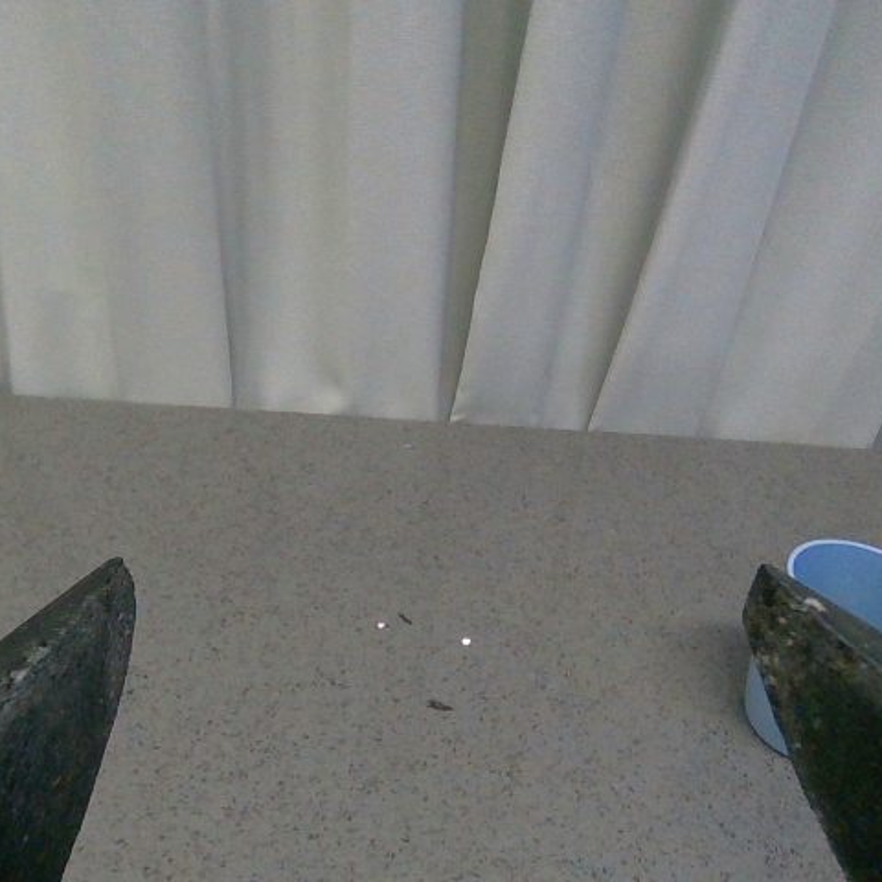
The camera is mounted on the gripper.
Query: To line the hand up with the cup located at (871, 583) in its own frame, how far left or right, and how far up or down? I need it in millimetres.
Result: 258 right; 185 down
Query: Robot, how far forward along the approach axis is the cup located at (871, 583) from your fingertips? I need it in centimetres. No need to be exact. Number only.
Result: 22
